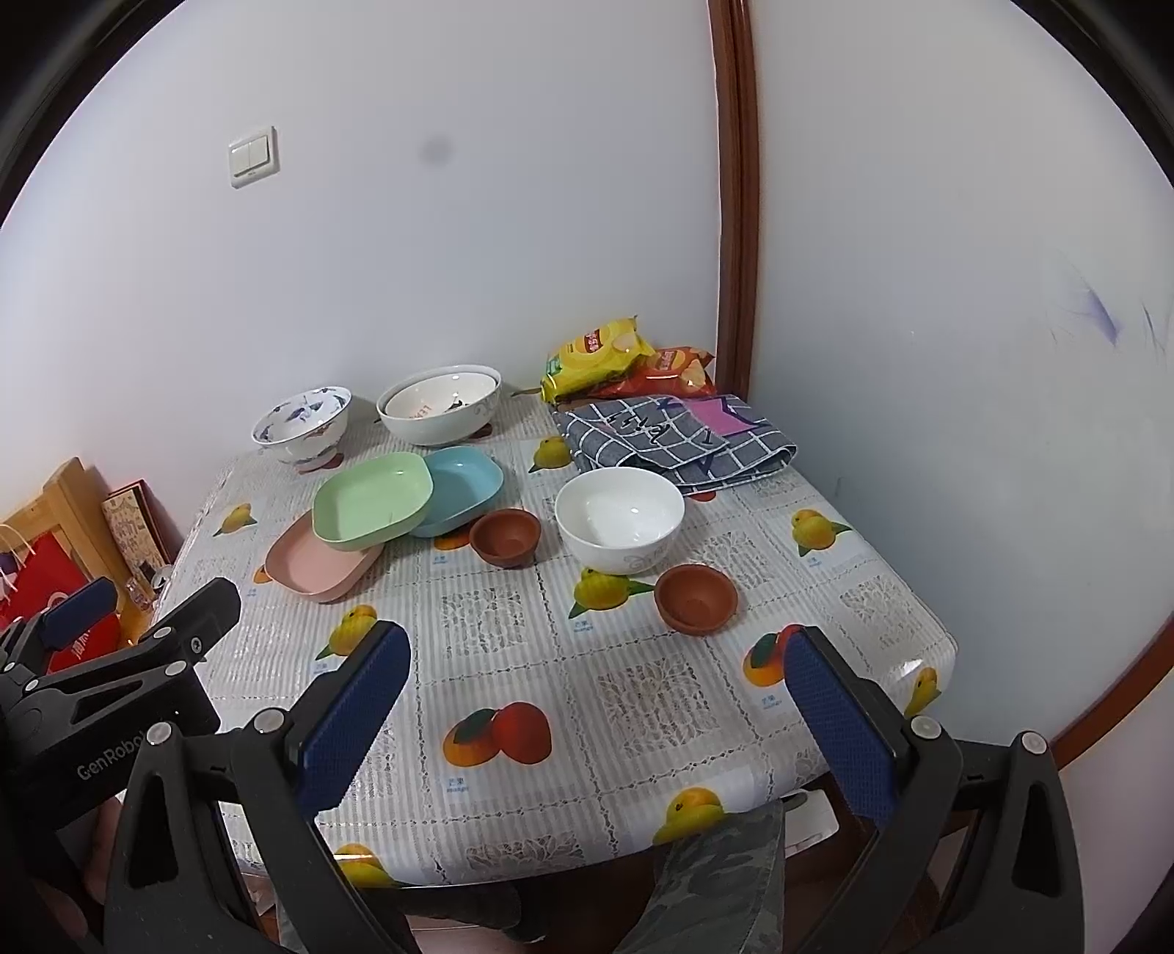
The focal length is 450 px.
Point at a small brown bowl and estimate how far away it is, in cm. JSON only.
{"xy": [695, 597], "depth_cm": 39.2}
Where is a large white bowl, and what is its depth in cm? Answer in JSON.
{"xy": [295, 419], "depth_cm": 64.5}
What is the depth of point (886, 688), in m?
0.305
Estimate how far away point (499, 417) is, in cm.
70.0
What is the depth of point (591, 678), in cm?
34.4
